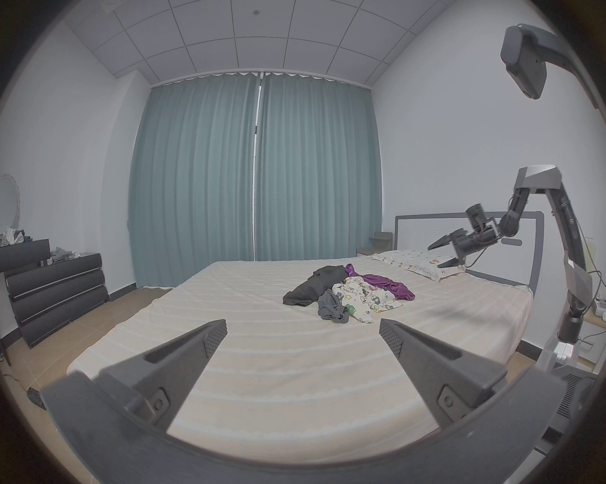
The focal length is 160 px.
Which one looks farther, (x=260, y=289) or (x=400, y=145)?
(x=400, y=145)

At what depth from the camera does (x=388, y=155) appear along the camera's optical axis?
1797 millimetres

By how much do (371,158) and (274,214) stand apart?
149.0 cm

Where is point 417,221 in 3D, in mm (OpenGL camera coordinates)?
(1163, 201, -1445)

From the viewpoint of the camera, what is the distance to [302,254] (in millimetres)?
1894

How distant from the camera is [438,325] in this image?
16.79 inches

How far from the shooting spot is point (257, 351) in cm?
38.6

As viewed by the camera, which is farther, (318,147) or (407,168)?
(318,147)

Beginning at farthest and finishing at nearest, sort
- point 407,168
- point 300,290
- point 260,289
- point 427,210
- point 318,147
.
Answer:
point 318,147
point 407,168
point 427,210
point 260,289
point 300,290

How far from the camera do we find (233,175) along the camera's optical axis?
1662 millimetres

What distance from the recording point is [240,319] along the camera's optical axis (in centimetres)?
53.9

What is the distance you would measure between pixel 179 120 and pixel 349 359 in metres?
2.710

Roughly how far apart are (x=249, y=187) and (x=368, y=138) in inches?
67.08

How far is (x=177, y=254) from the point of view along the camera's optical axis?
1.640 m

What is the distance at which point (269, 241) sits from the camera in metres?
1.808

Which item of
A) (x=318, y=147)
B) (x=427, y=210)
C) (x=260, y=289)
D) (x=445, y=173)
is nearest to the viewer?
(x=260, y=289)

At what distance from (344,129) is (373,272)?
1.834 meters

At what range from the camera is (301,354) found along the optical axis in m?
0.381

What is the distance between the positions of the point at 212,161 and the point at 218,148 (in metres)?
0.166

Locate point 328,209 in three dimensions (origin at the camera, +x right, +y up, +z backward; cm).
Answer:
(30.9, 37.9, -191.2)

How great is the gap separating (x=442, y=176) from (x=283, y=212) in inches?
64.39

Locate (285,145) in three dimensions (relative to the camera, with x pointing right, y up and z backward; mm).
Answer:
(-197, 1119, -1737)
